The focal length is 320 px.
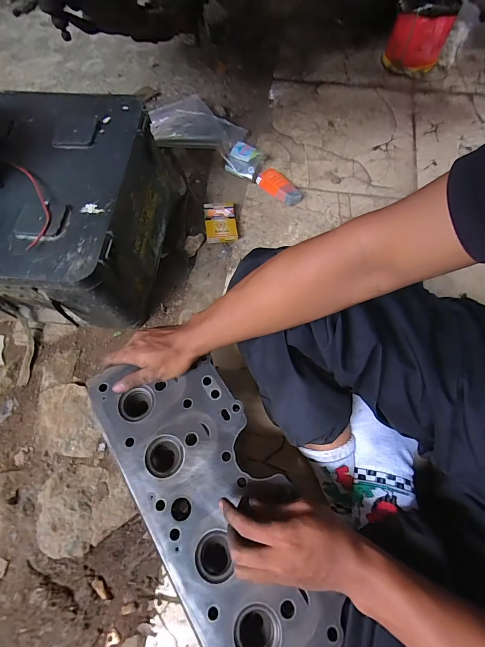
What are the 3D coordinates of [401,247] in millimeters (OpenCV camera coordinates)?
(137, -66, 273)

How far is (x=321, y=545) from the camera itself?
342 mm

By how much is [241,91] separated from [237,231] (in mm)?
487

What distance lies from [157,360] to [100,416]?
0.384 ft

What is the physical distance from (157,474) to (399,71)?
115.2cm

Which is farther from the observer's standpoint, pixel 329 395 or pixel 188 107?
pixel 188 107

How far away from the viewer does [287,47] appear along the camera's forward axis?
84.8 centimetres

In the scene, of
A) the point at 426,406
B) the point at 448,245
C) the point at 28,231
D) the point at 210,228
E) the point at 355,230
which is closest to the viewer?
the point at 448,245

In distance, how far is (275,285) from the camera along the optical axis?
34.3cm

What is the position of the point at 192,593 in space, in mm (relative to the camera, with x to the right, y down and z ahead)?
(-56, 306, 383)

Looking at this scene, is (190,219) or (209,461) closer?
(209,461)

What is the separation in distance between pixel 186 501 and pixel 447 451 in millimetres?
339

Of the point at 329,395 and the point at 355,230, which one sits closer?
the point at 355,230

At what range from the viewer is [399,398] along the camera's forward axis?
41.8 centimetres

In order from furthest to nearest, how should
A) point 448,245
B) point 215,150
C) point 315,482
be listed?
point 215,150 > point 315,482 > point 448,245

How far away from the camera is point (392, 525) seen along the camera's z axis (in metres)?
0.39

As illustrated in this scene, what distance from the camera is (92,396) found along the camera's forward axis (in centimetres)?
47.4

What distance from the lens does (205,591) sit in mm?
384

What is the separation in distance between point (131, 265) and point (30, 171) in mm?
211

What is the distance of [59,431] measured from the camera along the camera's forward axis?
0.58m

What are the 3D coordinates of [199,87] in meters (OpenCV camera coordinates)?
(-0.122, -0.678, 0.895)

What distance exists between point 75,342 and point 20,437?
0.620ft

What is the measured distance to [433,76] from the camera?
0.85 metres
